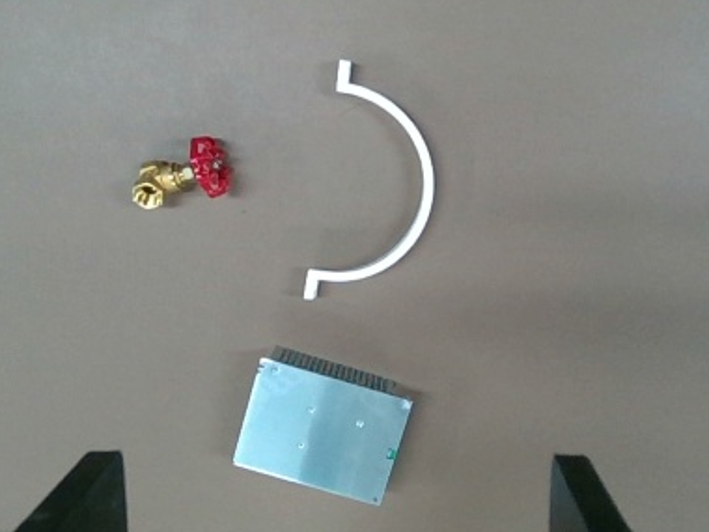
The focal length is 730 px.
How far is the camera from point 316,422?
24.11 inches

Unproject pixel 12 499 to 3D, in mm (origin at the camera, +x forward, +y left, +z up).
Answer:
(681, 311, -211)

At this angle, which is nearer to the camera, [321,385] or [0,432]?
[321,385]

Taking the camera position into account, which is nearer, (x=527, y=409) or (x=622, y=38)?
(x=622, y=38)

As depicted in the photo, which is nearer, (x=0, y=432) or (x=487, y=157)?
(x=487, y=157)

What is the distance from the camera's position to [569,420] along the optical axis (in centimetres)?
63.8

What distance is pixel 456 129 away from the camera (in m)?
0.59

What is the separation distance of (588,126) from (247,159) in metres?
0.29

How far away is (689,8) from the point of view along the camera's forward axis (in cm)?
56.4

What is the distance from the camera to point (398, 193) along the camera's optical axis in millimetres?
608

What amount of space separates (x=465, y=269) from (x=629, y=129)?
18.0 centimetres

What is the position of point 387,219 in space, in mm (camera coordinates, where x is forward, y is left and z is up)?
(612, -28, 40)

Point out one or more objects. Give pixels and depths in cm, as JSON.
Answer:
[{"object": "grey box", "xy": [323, 430], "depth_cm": 61.3}]

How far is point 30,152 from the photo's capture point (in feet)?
2.03

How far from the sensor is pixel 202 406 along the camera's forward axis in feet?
2.15

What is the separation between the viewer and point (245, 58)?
1.945 ft

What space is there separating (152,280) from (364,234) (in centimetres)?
18.9

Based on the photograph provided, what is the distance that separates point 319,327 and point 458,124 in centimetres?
21.0
